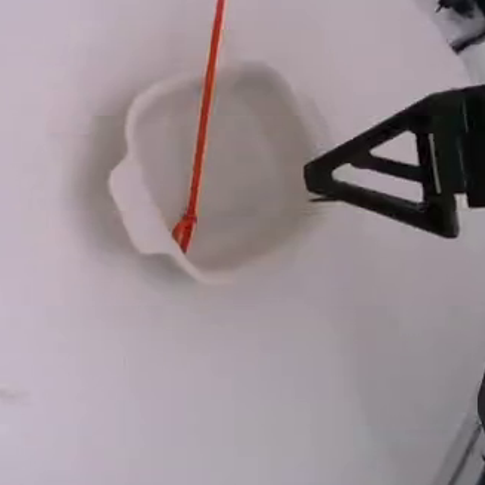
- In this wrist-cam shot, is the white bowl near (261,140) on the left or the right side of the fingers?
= right
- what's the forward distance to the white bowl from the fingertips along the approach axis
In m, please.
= 0.39
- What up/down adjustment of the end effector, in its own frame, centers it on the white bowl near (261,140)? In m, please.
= down: 0.13
